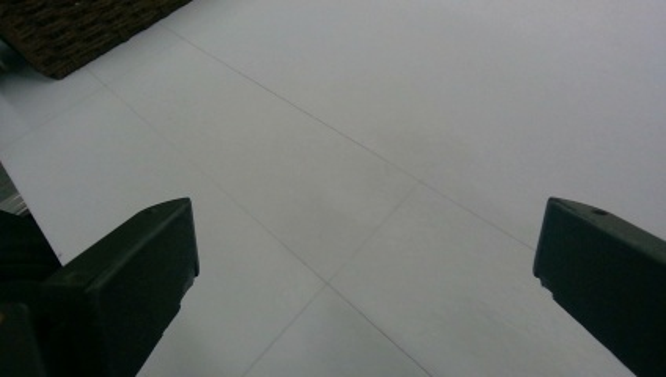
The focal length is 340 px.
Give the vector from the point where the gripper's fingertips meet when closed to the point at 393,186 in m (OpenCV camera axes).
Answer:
(0.032, -0.008, 0.119)

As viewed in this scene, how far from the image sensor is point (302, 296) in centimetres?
19.8

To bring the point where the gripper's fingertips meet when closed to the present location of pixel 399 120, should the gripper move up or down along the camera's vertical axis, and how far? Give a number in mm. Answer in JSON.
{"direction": "up", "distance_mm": 59}

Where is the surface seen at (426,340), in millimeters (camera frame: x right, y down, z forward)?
(49, 80, 178)

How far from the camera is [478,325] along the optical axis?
0.178 meters

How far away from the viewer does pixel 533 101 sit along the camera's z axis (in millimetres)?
257

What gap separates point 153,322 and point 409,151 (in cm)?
20.5

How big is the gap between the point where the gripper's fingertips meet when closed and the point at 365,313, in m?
0.099

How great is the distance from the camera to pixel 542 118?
0.247 m

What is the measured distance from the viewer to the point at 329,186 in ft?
0.779

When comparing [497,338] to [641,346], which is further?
[497,338]

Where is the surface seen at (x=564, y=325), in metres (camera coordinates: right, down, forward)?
(0.119, 0.071, 0.173)

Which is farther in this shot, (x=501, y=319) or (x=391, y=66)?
(x=391, y=66)

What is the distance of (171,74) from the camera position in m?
0.329

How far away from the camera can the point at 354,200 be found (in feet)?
0.750

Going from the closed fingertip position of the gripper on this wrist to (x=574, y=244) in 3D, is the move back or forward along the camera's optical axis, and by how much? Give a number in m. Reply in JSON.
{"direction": "back", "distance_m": 0.034}

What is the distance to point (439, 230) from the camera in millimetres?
210

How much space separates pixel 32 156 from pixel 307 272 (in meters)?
0.267

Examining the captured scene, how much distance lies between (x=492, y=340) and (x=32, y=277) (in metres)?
0.286

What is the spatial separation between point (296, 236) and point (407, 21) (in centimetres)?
24.3

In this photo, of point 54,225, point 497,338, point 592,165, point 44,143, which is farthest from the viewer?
point 44,143

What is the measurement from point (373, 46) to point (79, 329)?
0.312 metres

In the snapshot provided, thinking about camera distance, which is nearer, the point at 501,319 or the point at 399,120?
the point at 501,319

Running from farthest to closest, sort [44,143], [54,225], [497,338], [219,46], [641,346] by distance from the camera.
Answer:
[219,46], [44,143], [54,225], [497,338], [641,346]

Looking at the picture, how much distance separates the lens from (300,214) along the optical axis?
0.228 metres

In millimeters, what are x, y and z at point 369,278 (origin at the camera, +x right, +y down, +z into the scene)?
(22, 53, 199)

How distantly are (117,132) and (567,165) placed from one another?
13.76 inches
